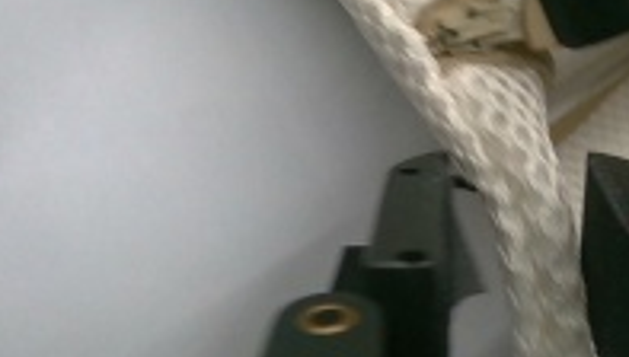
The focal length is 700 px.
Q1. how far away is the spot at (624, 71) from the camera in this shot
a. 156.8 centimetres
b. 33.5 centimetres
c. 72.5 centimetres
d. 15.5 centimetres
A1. d. 15.5 centimetres

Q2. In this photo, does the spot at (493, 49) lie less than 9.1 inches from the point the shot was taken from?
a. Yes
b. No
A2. a. Yes

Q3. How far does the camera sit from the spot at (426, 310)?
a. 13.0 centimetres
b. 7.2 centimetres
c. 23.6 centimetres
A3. b. 7.2 centimetres

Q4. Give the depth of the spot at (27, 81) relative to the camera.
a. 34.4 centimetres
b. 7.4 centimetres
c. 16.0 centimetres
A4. c. 16.0 centimetres

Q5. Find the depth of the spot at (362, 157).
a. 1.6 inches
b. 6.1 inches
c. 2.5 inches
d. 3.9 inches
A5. b. 6.1 inches

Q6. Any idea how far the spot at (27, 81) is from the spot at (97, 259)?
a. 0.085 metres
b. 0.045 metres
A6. b. 0.045 metres

